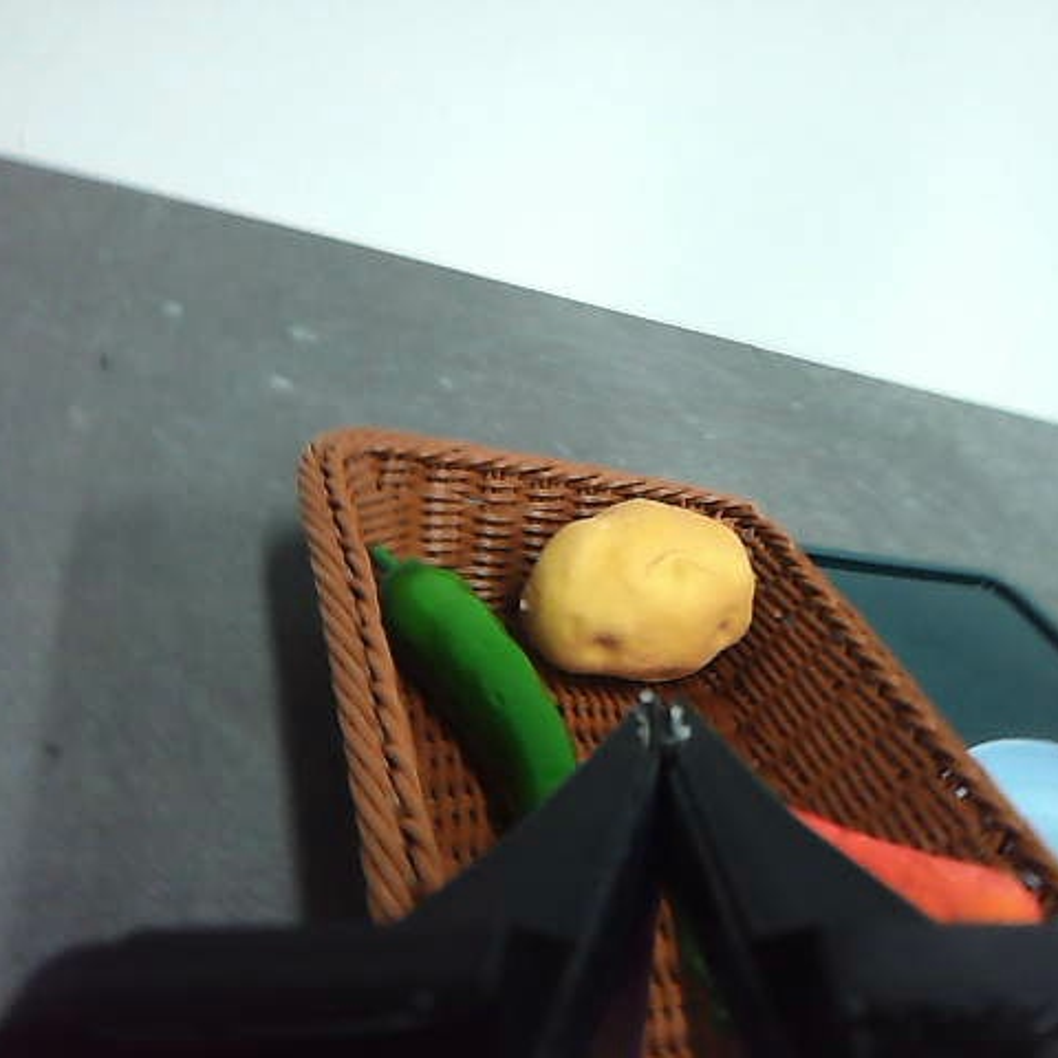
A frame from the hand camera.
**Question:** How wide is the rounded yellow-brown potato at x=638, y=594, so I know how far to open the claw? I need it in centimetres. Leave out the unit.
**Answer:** 8.2

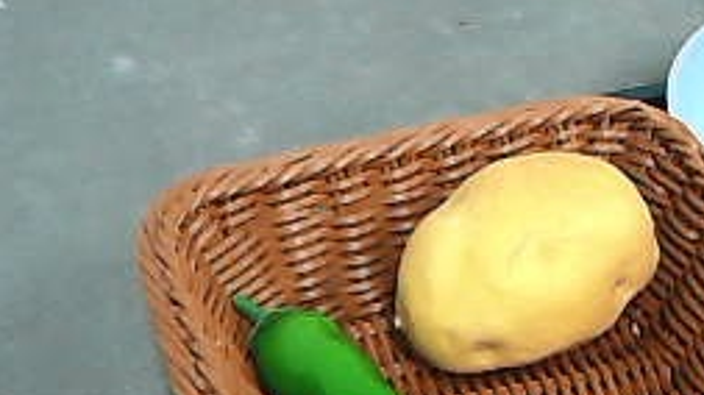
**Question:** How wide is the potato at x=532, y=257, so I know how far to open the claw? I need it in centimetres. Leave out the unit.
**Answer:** 8.6

